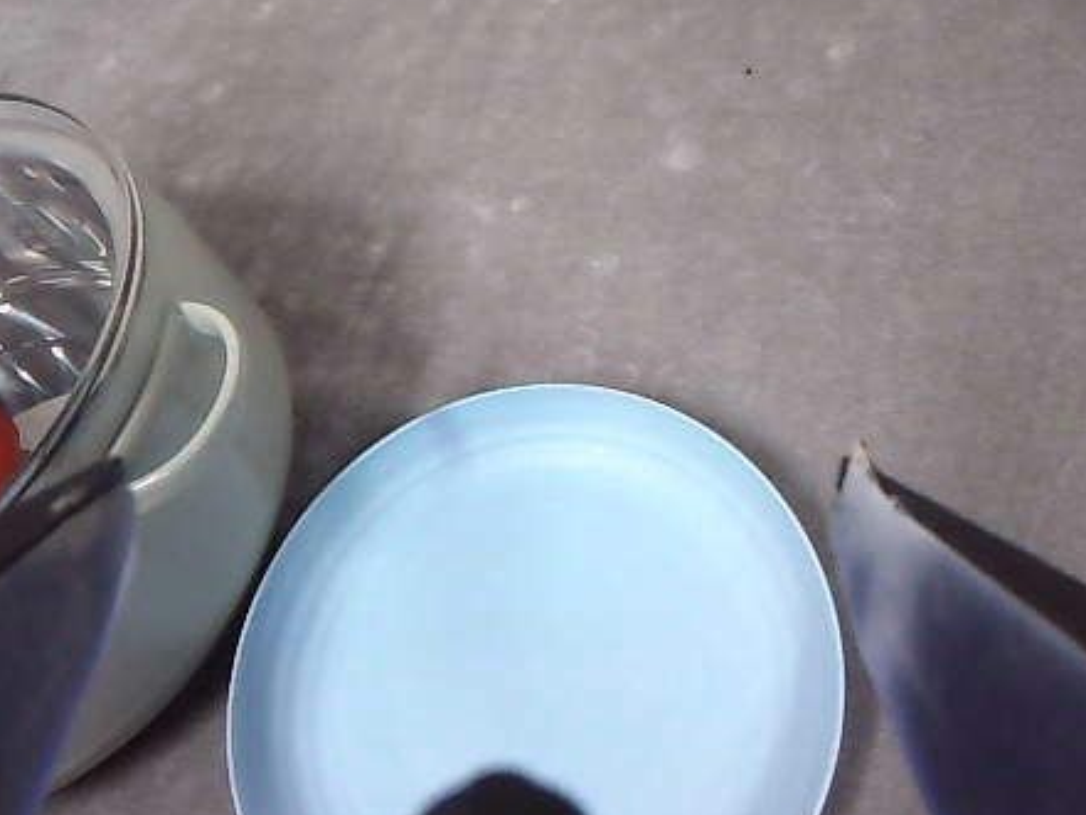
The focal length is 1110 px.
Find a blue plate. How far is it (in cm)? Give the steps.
Location: (555, 584)
Edges: (247, 626), (836, 626)
Size in pixels = 836 - 247 = 589 px
Physical size ≈ 19.5 cm
Depth = focal length * physical size / size in pixels = 1110 * 19.5 / 589 = 36.7 cm
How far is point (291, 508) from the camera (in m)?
0.44
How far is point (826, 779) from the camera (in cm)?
31.0
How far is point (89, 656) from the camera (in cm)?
11.6
